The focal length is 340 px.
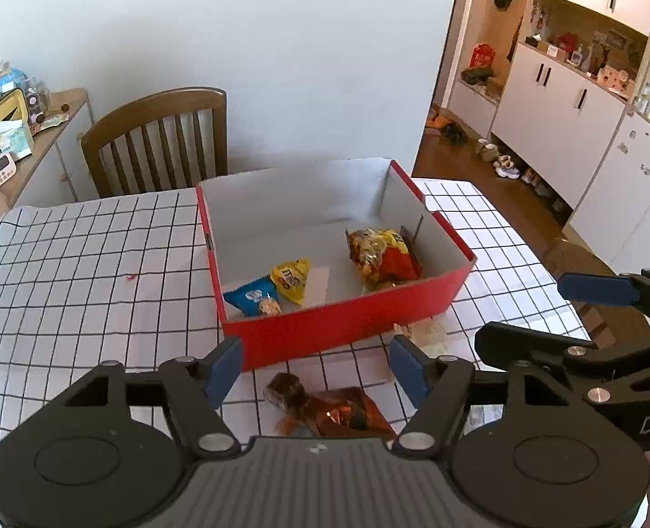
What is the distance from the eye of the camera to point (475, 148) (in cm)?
240.6

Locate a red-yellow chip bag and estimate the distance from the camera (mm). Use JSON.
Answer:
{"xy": [382, 255], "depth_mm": 419}

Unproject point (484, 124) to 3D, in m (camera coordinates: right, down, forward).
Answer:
(1.303, -1.120, 2.389)

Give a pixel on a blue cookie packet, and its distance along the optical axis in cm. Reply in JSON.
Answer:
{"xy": [254, 300], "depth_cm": 36.9}

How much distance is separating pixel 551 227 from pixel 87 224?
2.402 meters

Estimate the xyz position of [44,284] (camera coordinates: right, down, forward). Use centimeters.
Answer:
(-41.7, 3.3, 38.2)

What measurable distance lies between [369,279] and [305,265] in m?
0.081

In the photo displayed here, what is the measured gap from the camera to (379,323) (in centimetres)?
37.3

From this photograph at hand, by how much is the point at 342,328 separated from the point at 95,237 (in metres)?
0.413

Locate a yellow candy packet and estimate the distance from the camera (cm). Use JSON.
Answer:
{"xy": [292, 278], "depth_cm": 40.4}

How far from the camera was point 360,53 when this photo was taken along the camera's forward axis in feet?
3.316

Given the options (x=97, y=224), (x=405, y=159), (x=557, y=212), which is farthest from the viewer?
(x=557, y=212)

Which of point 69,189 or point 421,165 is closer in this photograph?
point 69,189

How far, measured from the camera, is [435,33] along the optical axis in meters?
0.993

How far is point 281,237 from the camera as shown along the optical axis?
49.2 cm

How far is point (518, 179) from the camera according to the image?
2251 mm

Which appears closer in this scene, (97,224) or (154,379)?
(154,379)

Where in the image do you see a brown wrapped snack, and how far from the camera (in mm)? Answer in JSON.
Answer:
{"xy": [330, 410], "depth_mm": 266}

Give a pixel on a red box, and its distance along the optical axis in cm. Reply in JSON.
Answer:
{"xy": [343, 319], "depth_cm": 32.7}

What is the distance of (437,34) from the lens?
3.273 ft

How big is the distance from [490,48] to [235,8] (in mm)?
2596

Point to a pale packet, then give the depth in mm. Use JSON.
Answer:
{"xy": [426, 335], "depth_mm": 359}

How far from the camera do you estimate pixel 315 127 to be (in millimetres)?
1200
